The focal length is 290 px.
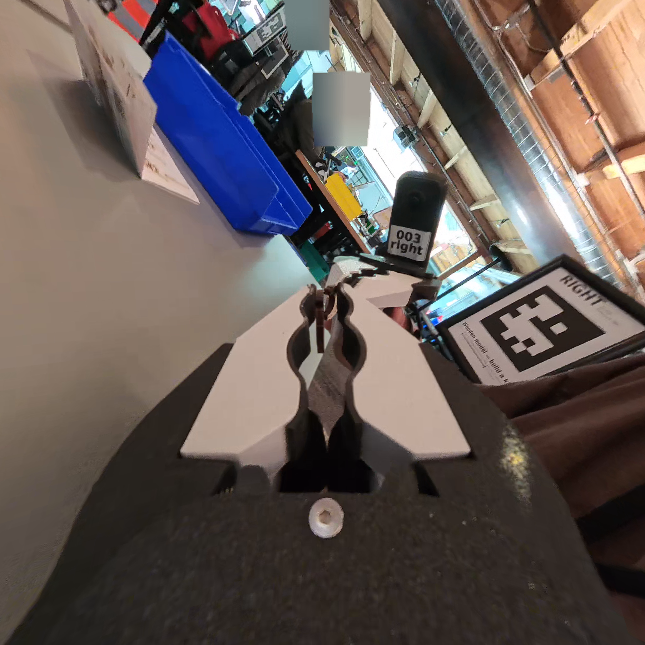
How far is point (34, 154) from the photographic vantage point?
0.235 m

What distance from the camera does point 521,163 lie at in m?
3.500

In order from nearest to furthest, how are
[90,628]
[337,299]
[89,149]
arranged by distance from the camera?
[90,628]
[337,299]
[89,149]

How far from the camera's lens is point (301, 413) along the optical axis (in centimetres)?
7.3

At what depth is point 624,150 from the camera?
9.399 feet

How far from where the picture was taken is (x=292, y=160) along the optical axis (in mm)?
1877

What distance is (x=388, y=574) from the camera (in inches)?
1.72

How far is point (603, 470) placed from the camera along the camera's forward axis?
24.9cm

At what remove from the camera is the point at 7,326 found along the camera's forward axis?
0.517 feet

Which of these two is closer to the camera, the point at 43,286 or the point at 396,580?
the point at 396,580

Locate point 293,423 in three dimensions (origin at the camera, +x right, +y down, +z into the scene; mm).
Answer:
(-7, 25, 71)

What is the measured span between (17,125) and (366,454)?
0.361 m

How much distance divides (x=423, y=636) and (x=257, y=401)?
0.053m

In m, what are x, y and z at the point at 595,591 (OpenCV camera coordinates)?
(0.043, 0.042, 0.044)

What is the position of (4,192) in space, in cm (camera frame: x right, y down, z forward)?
(-21.1, -8.7, 19.7)

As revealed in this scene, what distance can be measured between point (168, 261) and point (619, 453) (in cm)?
46.1

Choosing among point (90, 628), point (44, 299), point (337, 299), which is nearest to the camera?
point (90, 628)

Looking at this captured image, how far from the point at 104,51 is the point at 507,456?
46.0 cm

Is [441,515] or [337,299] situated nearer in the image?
[441,515]

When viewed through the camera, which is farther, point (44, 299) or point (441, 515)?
point (44, 299)

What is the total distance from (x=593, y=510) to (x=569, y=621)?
0.285 meters

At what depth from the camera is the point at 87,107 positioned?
1.097 ft

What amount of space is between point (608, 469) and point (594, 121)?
361.1 centimetres
